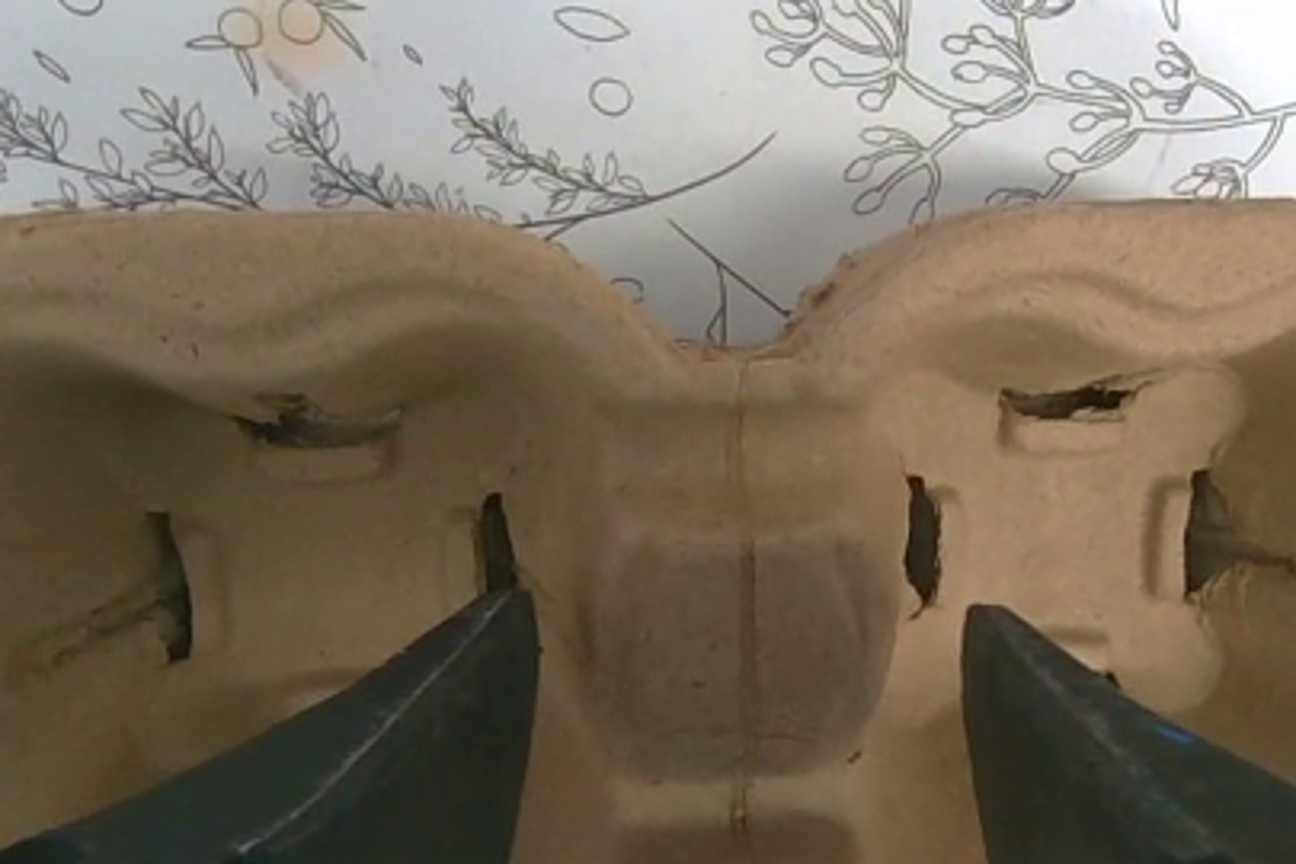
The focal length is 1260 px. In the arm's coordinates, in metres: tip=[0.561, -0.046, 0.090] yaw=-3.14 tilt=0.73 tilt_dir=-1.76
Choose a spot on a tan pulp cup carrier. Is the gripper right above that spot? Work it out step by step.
Tan pulp cup carrier: pixel (116, 481)
Spot straight below the gripper: (741, 624)
Offset right in the image ≈ -0.082 m
Offset up in the image ≈ 0.013 m
Image right, in the arm's axes = (cos(yaw), sin(yaw)) = (cos(-3.14), sin(-3.14)) = (-1.000, -0.002)
Image up, in the arm's axes = (-sin(yaw), cos(yaw)) = (0.002, -1.000)
Move = offset right × image right + offset up × image up = -0.082 × (-1.000, -0.002) + 0.013 × (0.002, -1.000) = (0.082, -0.013) m
Target = tip + move = (0.561, -0.046) + (0.082, -0.013) = (0.643, -0.059) m
Distance to move = √(0.082² + (-0.013)²) = 0.083 m
Lined up (within 0.02 m)? 0.083 ≥ 0.02, so no
